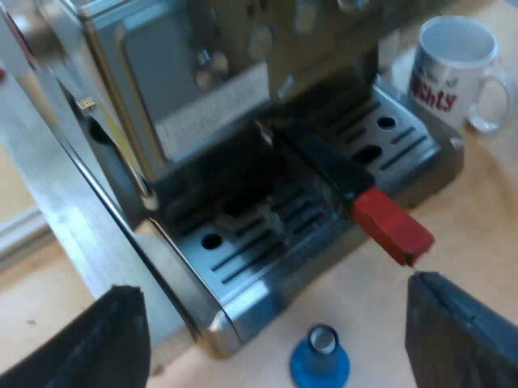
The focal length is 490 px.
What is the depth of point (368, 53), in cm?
51.6
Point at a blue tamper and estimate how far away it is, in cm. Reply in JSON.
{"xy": [320, 364], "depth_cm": 37.8}
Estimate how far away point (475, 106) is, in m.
0.544
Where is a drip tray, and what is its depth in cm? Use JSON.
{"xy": [235, 259], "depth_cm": 42.5}
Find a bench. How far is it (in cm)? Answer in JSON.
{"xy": [477, 227], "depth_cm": 49.8}
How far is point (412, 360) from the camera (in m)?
0.118
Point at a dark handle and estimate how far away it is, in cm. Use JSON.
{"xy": [320, 162], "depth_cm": 30.0}
